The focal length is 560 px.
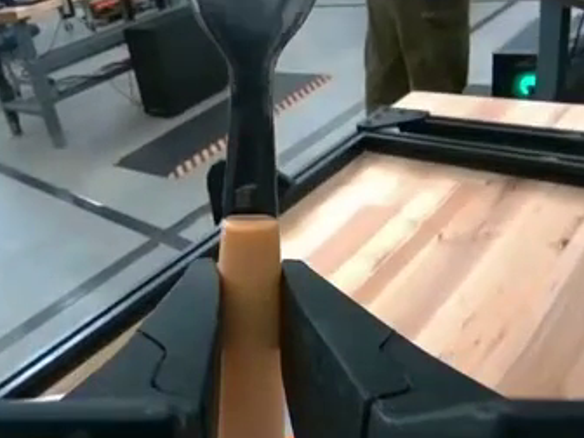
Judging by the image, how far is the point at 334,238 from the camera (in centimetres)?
51.9

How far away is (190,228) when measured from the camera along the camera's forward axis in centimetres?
224.2

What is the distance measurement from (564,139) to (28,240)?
224.6cm

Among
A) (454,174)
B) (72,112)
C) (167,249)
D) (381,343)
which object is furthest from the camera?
(72,112)

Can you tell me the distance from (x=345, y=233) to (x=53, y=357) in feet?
0.88

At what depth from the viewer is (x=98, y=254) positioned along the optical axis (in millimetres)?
2165

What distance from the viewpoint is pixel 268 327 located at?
98mm

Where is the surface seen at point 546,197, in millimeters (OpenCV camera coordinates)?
(219, -20, 532)

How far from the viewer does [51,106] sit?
10.452 feet

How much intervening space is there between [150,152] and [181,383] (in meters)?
3.03

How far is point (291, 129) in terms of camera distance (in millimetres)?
2952

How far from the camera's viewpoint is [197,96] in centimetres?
346.6

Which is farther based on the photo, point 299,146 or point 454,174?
point 299,146

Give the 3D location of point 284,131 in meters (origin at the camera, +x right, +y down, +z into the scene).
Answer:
(-0.049, -0.458, 2.946)

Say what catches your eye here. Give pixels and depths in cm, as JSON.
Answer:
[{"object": "orange handle", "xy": [249, 291], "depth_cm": 9.7}]

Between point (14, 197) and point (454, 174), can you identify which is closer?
point (454, 174)

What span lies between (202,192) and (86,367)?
211.1cm

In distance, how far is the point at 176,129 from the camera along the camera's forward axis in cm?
320.0
